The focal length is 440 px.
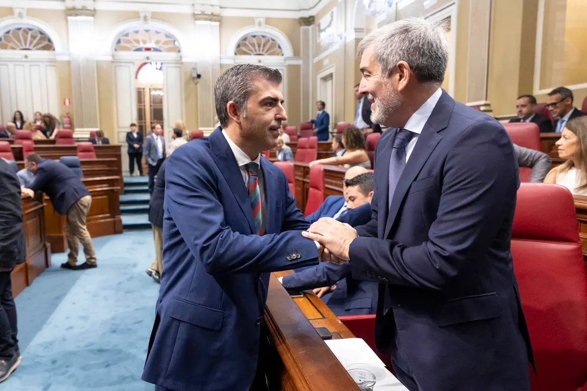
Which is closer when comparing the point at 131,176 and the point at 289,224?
the point at 289,224

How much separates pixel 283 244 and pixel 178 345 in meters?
0.36

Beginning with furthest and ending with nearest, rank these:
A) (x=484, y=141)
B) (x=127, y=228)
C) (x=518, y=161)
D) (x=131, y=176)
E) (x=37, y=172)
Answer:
1. (x=131, y=176)
2. (x=127, y=228)
3. (x=37, y=172)
4. (x=518, y=161)
5. (x=484, y=141)

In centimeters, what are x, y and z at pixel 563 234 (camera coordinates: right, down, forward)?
(86, 13, 141)

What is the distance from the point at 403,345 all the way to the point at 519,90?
5001mm

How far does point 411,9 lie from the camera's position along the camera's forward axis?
761 centimetres

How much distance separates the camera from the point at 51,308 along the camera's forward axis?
3.63 m

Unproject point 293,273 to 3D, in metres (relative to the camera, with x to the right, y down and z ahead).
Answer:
(0.00, 0.35, 1.99)

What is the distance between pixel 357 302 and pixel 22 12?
12034 mm

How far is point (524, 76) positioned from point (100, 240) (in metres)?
5.81

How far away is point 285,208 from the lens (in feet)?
4.66

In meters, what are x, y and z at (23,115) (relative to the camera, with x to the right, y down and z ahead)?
(-6.86, -2.02, 11.26)

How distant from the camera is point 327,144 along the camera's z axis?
8164 millimetres

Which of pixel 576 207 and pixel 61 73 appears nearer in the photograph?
pixel 576 207

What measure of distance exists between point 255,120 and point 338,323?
0.70 m

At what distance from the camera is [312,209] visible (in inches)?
174

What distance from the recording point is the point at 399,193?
1.02 meters

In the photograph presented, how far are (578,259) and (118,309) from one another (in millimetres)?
3311

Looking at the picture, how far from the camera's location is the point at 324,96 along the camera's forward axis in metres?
11.8

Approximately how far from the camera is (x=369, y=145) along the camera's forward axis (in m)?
5.45

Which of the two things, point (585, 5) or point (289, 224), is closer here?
point (289, 224)

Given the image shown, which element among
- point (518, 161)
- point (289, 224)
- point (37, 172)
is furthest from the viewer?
point (37, 172)

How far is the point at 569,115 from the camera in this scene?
14.0ft
